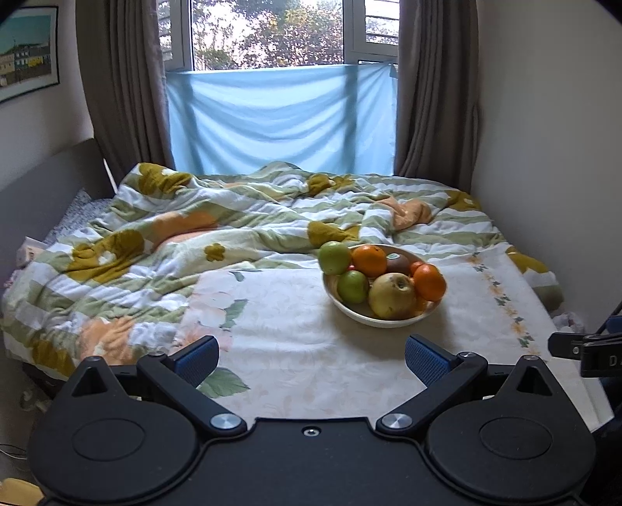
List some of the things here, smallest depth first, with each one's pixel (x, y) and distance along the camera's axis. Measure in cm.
- floral tablecloth: [287, 351], 38.1 cm
- orange fruit: [430, 284], 38.6 cm
- orange fruit: [419, 305], 40.1 cm
- green apple: [353, 286], 41.6 cm
- white fruit bowl: [362, 313], 41.8 cm
- green apple: [334, 257], 43.0 cm
- orange fruit: [371, 260], 43.1 cm
- patterned pillow: [82, 209], 99.8 cm
- grey curtain: [437, 120], 125.4 cm
- light blue cloth: [335, 119], 141.6 cm

